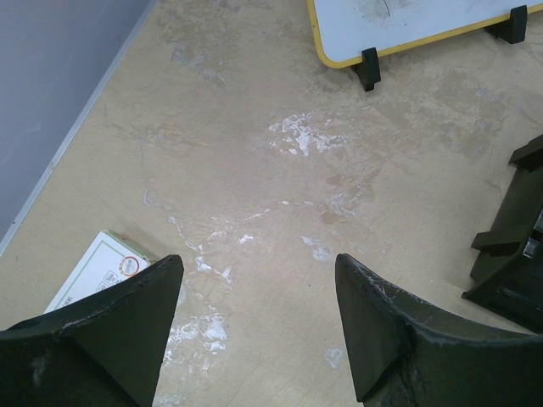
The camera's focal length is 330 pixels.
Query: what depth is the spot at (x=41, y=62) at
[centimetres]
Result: 32.0
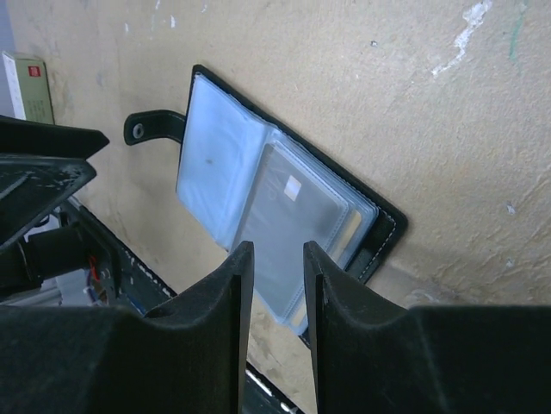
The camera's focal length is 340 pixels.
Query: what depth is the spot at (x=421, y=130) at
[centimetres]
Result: 12.8
